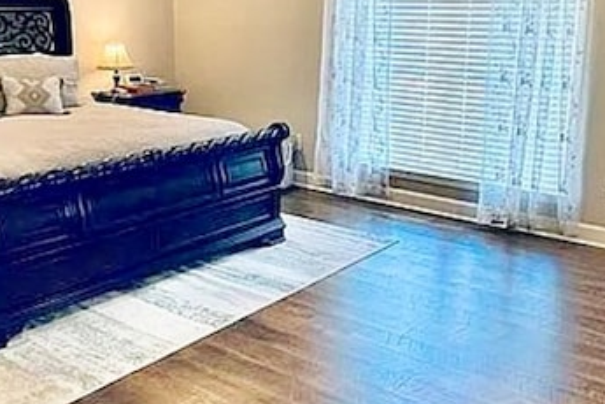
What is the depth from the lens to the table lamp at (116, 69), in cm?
611.7
